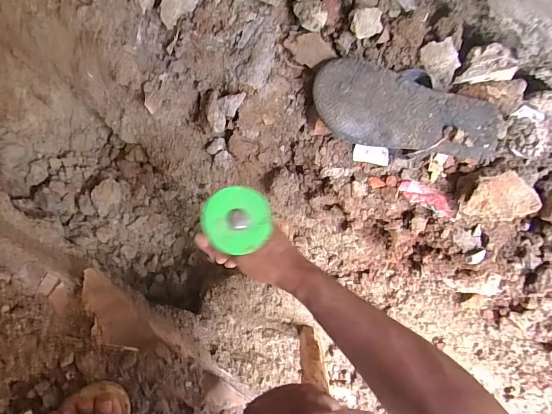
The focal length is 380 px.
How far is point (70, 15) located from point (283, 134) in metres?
0.36

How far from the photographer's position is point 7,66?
69.9 cm

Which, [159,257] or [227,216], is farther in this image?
[159,257]

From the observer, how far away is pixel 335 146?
0.57m

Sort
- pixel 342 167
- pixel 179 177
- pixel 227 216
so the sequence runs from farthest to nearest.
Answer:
pixel 179 177
pixel 342 167
pixel 227 216

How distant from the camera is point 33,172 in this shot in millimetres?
696

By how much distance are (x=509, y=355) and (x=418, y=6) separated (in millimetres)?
652

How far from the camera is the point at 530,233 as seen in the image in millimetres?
614

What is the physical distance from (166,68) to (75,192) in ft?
1.00

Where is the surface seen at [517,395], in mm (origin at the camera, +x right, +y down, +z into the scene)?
(476, 372, 780)

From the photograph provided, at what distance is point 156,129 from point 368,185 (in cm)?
35.5

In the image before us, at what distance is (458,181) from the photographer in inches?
22.94

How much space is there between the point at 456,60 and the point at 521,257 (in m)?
0.32

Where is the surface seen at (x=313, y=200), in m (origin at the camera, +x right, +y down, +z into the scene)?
(0.059, -0.010, 0.616)

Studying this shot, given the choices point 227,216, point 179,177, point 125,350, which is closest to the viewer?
point 227,216

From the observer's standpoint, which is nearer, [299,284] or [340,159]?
[299,284]

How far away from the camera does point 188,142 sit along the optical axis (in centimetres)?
62.4

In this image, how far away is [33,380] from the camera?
0.47 metres

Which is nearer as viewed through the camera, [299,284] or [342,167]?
[299,284]

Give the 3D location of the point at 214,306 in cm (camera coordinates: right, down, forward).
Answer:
(-11.0, 17.7, 66.9)

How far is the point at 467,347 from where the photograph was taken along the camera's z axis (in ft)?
2.48

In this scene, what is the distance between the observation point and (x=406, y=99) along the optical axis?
1.773 ft

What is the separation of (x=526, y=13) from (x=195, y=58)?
432mm
